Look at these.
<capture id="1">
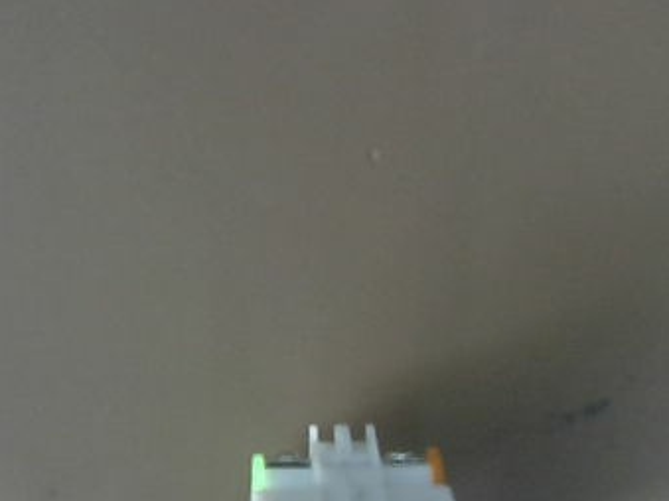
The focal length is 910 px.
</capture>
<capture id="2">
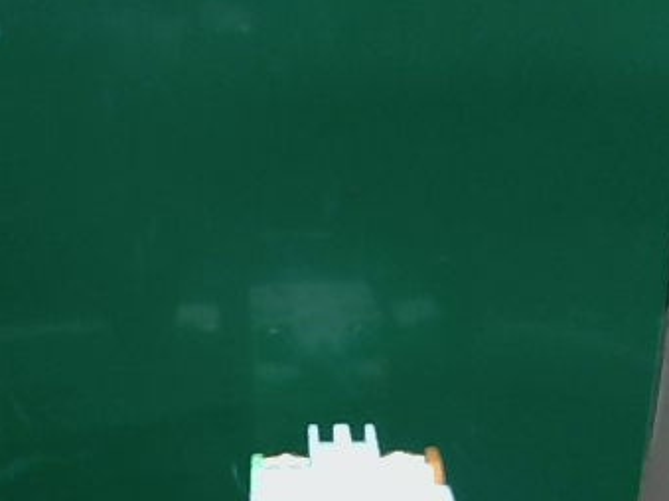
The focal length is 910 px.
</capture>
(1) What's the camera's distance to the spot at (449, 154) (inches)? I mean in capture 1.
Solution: 6.0in
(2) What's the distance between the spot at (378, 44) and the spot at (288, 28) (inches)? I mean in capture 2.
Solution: 0.6in
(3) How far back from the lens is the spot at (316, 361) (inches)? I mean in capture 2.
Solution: 6.7in
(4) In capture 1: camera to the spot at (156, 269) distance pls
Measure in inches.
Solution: 5.9in
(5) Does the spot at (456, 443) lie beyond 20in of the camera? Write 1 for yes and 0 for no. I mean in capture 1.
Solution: 0
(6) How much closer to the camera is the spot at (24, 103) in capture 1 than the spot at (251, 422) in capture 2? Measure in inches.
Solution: 1.3in
